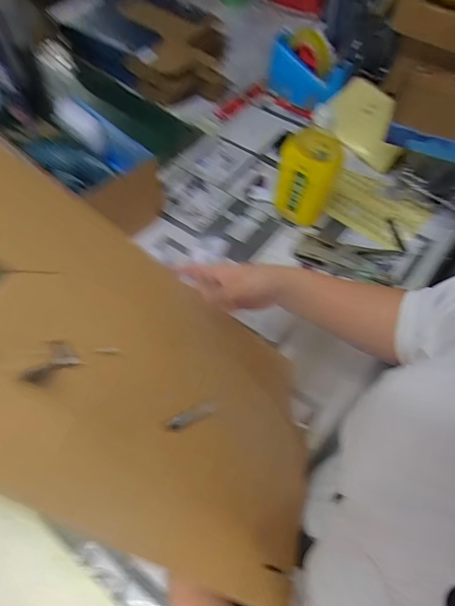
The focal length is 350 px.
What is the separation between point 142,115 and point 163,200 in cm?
33.2

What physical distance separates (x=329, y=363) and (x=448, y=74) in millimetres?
632

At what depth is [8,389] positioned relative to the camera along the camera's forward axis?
0.253 meters

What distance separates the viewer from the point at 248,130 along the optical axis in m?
0.923

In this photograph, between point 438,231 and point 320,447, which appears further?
point 438,231

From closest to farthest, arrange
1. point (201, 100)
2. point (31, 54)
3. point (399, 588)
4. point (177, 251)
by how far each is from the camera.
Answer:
1. point (399, 588)
2. point (177, 251)
3. point (201, 100)
4. point (31, 54)

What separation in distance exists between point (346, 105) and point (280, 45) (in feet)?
0.689

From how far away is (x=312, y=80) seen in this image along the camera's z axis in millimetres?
875

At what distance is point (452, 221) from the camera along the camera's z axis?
69.4 cm

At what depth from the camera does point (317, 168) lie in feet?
1.940

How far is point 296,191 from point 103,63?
72.0cm

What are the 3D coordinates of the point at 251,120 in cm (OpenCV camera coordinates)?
(6.3, -43.9, 91.9)

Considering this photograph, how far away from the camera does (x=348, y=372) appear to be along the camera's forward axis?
0.510 metres

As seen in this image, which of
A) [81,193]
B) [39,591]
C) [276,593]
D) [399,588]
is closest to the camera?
[399,588]

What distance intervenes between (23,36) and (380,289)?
1178 millimetres

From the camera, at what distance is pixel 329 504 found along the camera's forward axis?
251 millimetres

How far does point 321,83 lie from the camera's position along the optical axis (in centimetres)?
86.9

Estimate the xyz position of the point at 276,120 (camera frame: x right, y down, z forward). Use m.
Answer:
(0.123, -0.438, 0.912)

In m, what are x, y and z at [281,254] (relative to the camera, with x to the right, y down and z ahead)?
(0.105, -0.086, 0.674)

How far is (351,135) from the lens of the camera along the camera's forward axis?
81.0cm

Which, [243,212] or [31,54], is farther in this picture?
[31,54]

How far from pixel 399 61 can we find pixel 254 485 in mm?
938

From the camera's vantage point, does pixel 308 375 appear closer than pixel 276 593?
No
